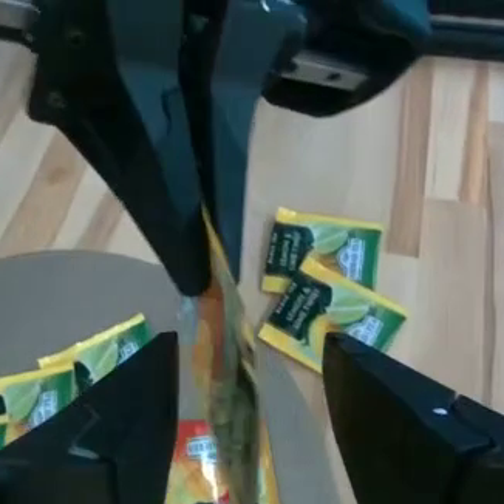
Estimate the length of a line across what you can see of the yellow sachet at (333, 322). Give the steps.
Real span: about 6.5 cm
Edges: (309, 365), (356, 283)
Span in the image = sqrt((356 - 309)^2 + (365 - 283)^2) = 95 px
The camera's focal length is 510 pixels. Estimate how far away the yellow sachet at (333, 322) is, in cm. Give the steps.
Depth = focal length * real span / span in the image = 510 * 6.5 / 95 = 34.9 cm
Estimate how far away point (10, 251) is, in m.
0.38
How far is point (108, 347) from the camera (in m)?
0.34
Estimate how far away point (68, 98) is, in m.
0.14
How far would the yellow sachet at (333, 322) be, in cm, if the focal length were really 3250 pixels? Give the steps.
Depth = focal length * real span / span in the image = 3250 * 6.5 / 95 = 222.4 cm
